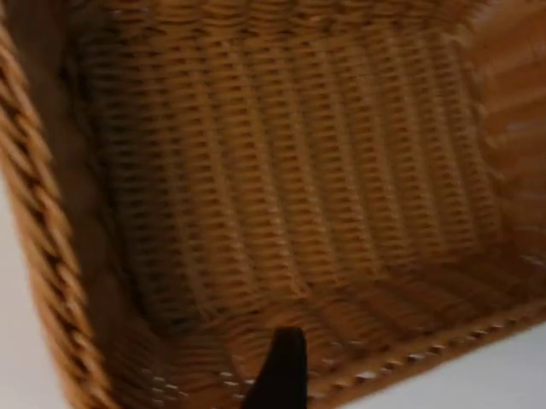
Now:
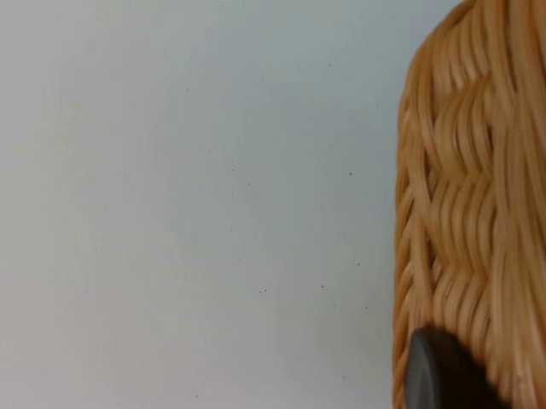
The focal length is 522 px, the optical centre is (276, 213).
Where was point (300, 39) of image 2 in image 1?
out of view
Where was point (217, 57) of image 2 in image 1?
out of view
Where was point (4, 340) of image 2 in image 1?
out of view
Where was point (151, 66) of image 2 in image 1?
out of view
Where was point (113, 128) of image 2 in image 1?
out of view
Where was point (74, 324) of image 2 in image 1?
out of view
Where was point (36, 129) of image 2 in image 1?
out of view
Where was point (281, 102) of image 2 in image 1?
out of view
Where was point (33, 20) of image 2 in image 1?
out of view
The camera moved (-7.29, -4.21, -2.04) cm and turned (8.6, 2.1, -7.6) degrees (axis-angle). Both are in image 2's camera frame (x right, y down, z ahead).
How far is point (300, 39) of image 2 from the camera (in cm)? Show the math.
In image 1: out of view, so can't triangulate
Estimated depth ≈ 30.4 cm
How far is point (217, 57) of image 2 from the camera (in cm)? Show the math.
In image 1: out of view, so can't triangulate
Estimated depth ≈ 28.0 cm
